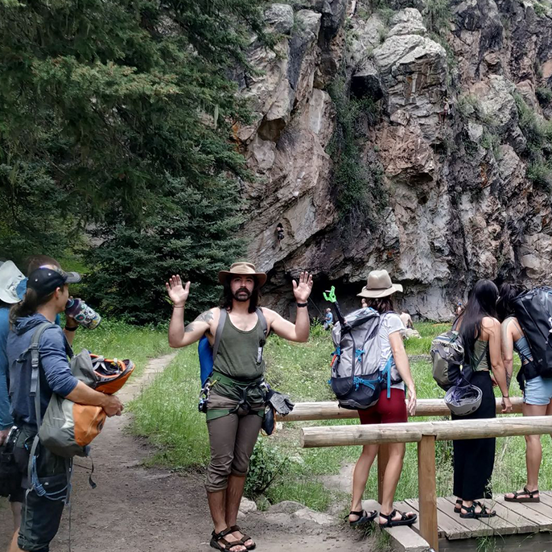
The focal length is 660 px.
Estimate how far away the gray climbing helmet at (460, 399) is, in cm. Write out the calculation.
Endpoints: (443, 399), (482, 399)
Actual size: about 30.8 cm
Apparent size = 482 - 443 = 39 px
Distance = focal length * actual size / apparent size = 660 * 30.8 / 39 = 521.2 cm
